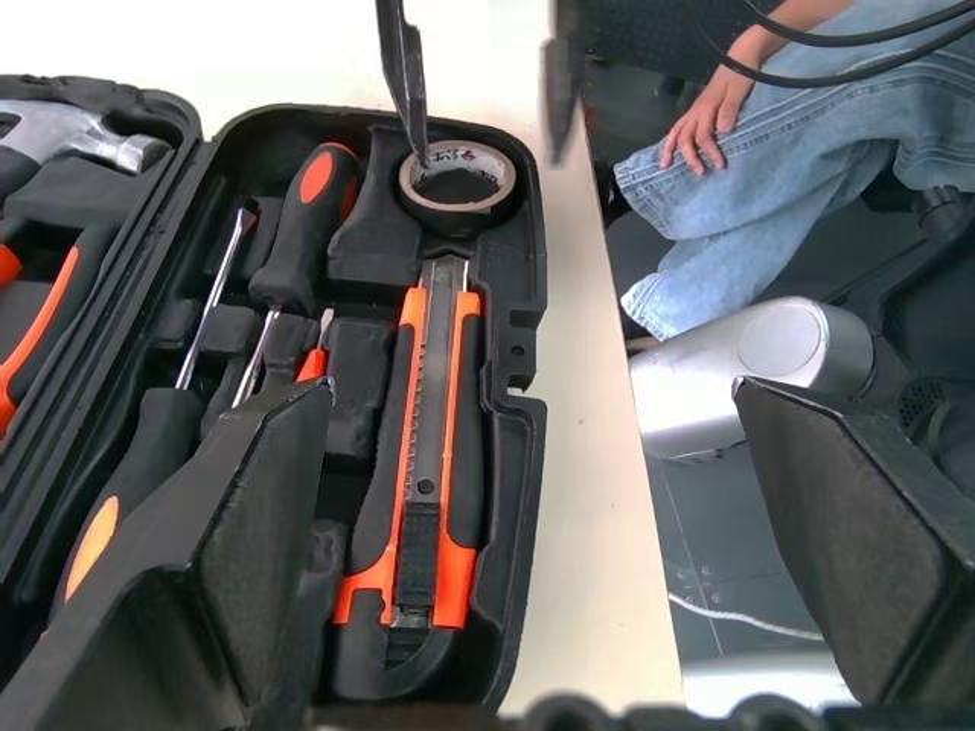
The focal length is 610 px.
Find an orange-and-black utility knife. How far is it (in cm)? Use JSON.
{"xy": [404, 594], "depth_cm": 16.5}
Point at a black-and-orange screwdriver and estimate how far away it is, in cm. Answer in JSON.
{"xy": [76, 280], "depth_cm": 20.8}
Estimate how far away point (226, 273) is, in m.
0.224
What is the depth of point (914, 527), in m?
0.061
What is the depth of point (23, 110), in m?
0.259
